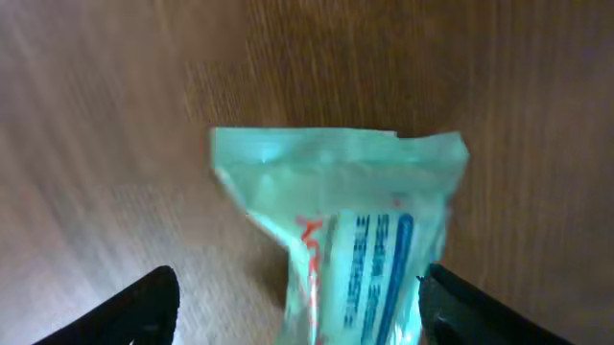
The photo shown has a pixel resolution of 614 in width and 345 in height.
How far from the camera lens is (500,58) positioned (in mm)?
124

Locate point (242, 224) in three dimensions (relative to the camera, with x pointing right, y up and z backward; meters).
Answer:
(-0.027, -0.021, -0.127)

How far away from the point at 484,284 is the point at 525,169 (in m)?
0.062

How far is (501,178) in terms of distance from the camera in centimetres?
14.1

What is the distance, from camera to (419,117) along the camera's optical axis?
0.125 meters

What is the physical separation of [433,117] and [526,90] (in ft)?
0.142

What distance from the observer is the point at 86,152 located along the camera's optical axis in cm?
11.0

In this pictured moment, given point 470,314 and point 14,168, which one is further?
point 14,168

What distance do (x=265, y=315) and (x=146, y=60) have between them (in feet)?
0.381

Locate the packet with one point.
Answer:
[346, 250]

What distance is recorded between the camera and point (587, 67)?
13.2 centimetres

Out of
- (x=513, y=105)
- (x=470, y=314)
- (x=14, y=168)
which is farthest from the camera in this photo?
(x=513, y=105)

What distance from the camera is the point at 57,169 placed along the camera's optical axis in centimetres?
11.0

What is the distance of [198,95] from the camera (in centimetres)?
11.0

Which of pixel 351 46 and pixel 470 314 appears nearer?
pixel 470 314

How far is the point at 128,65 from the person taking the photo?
10.4cm

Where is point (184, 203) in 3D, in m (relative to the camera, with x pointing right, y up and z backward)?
(-0.048, -0.012, -0.121)

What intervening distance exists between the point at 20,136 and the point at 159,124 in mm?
45
